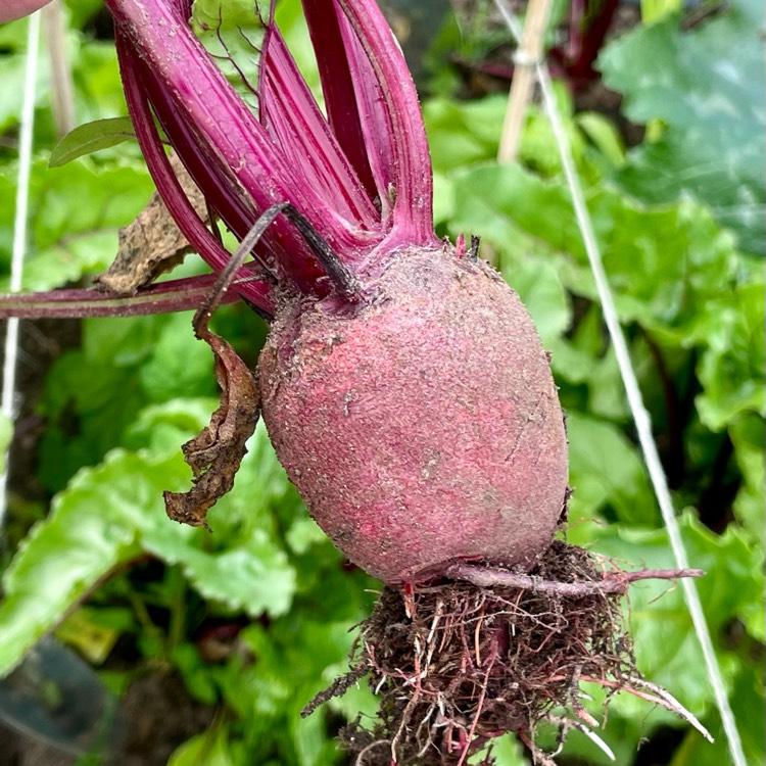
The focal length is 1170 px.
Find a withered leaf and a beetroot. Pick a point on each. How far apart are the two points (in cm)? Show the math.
Withered leaf: pixel (219, 436), depth: about 28.1 cm
Beetroot: pixel (418, 417), depth: about 28.6 cm
Difference in the image plane: about 4.8 cm
Depth difference = 28.6 - 28.1 = 0.5 cm
Straight-line distance = sqrt(difference in the image plane^2 + depth difference^2) = sqrt(4.8^2 + 0.5^2) = 4.8 cm
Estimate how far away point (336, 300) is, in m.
0.289
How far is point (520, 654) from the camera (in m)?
0.310
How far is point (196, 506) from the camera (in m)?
0.289
